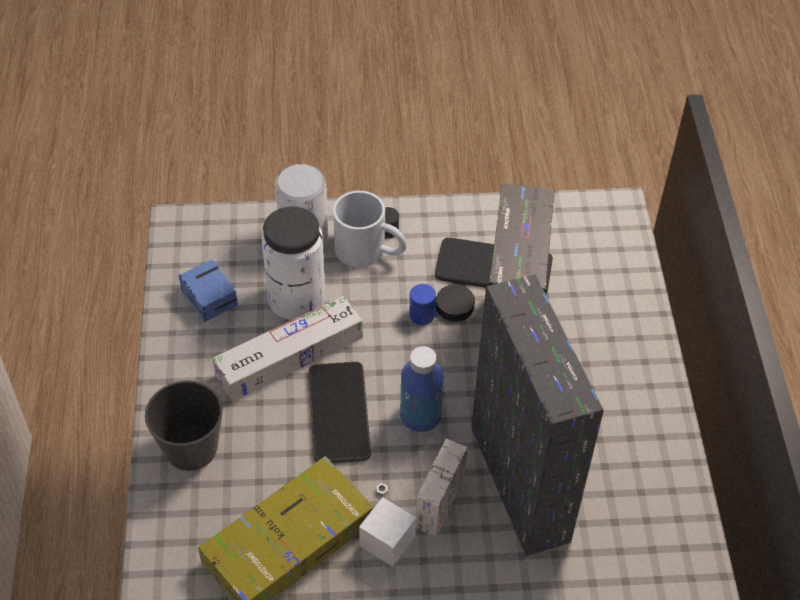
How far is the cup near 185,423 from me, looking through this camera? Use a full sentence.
As far as I can tell, the cup near 185,423 is 160 centimeters from the camera.
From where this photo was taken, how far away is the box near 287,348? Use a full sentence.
Relative to the camera, the box near 287,348 sits at a depth of 164 centimeters.
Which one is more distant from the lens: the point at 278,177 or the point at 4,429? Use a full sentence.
In terms of distance to the camera, between the point at 278,177 and the point at 4,429 the larger belongs to the point at 4,429.
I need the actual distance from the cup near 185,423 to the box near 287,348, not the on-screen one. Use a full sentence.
A string stretched from the cup near 185,423 to the box near 287,348 would measure 16 centimeters.
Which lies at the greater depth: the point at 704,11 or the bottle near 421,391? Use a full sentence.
Of the point at 704,11 and the bottle near 421,391, the one farther from the camera is the point at 704,11.
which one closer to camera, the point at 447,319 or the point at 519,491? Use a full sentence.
Looking at the point at 447,319 and the point at 519,491, what sits nearer the lens is the point at 519,491.
